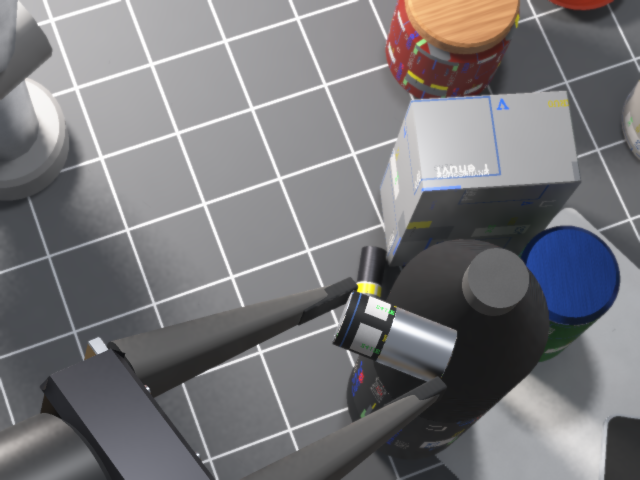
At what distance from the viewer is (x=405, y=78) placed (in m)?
1.00

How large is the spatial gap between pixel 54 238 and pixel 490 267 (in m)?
0.41

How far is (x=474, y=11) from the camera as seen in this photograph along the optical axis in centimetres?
93.2

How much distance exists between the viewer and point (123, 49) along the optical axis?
1.01m

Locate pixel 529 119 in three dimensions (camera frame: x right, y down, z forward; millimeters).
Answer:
(130, -75, 838)

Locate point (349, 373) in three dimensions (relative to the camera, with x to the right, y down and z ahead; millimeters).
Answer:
(21, 94, 952)

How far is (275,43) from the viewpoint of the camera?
102.3 centimetres

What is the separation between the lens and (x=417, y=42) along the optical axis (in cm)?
94.3

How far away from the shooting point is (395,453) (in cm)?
91.9

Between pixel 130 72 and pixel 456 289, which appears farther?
pixel 130 72

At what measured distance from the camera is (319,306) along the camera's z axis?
596 mm

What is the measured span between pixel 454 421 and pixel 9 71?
339 millimetres

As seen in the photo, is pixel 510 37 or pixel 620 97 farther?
pixel 620 97

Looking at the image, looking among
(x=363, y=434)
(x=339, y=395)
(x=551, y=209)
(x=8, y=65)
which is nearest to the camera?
(x=363, y=434)

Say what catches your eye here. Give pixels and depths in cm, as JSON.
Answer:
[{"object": "box", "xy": [478, 171], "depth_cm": 82.6}, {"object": "bottle", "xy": [481, 348], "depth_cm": 68.5}]

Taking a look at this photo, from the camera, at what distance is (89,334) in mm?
946

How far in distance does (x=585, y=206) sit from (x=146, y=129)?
330 millimetres

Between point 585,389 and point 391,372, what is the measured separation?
256 millimetres
